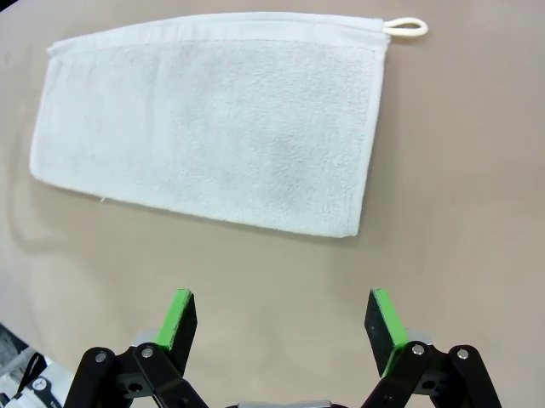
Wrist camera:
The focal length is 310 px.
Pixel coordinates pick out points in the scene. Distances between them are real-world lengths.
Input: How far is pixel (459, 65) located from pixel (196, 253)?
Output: Looks like 27.7 centimetres.
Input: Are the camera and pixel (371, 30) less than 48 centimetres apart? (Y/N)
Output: Y
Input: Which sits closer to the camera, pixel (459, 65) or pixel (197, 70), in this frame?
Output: It's pixel (459, 65).
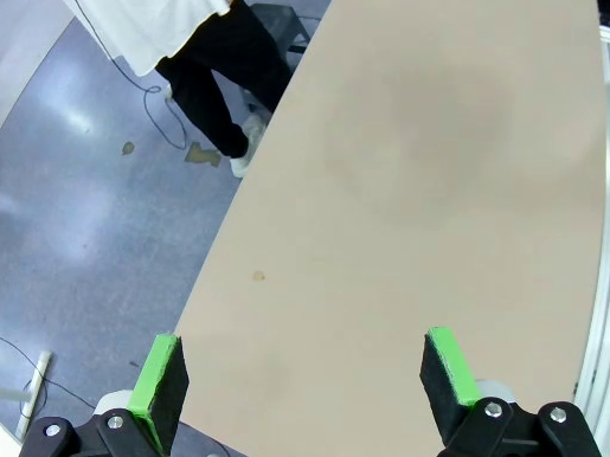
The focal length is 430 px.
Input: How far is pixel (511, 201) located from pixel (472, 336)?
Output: Looks like 21.6 centimetres.
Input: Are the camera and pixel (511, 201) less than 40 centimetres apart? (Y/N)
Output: N
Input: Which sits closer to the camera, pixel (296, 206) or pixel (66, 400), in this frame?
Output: It's pixel (296, 206).
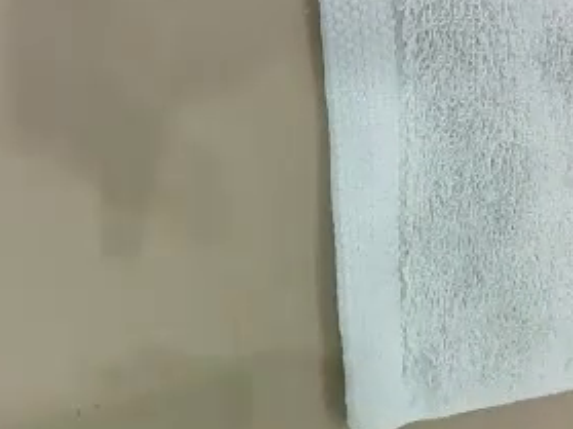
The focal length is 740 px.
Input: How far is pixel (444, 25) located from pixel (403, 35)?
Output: Looks like 1.0 centimetres.
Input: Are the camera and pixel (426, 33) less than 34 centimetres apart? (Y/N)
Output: Y
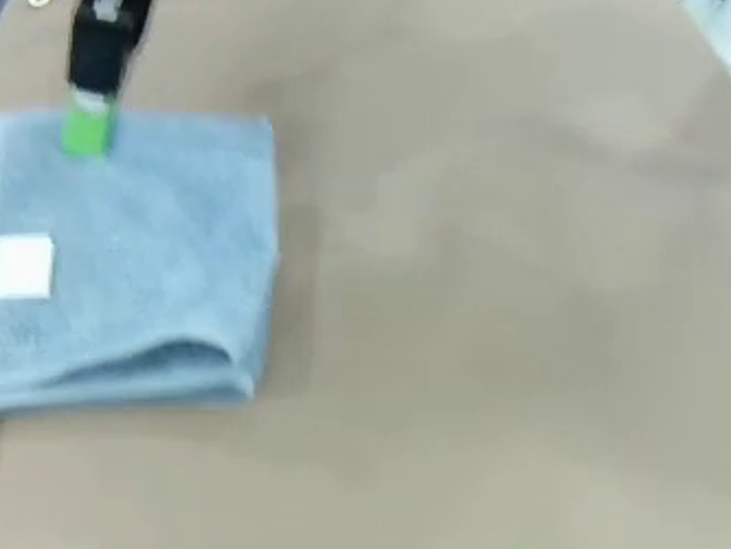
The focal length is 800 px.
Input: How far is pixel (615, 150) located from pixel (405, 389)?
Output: Looks like 24.1 centimetres.
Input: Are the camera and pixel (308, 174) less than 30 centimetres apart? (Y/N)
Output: N
